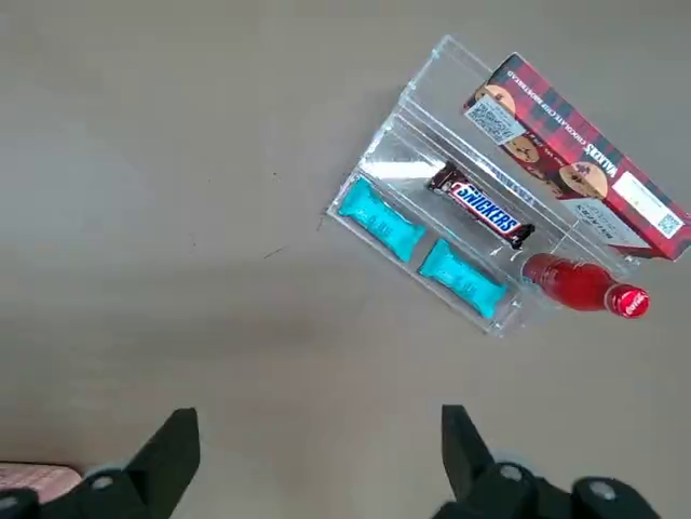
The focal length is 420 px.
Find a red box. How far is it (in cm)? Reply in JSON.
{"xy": [516, 107], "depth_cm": 36.5}
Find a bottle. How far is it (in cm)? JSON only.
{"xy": [584, 287], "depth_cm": 41.2}
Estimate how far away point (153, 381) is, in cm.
64.6
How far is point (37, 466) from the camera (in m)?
0.652
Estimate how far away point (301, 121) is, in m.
0.597
